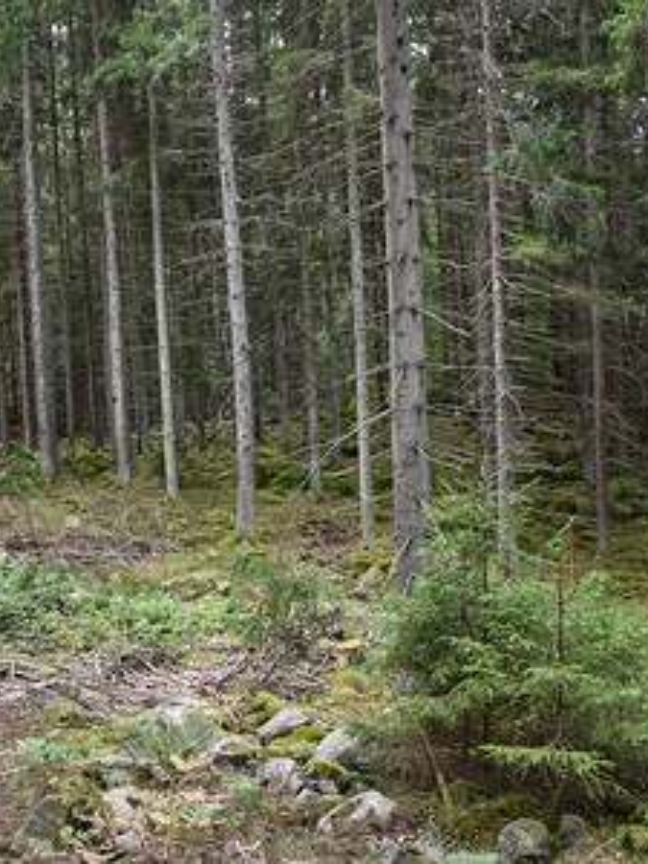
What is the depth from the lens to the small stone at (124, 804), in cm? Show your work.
Opposite edges: (118, 787), (136, 827)
Physical size across the view ≈ 32.0 cm
Apparent size = √((136 - 118)² + (827 - 787)²) = 44 px
Focal length ≈ 760 px
Distance = focal length × physical size / apparent size = 760 × 32.0 / 44 = 552.7 cm
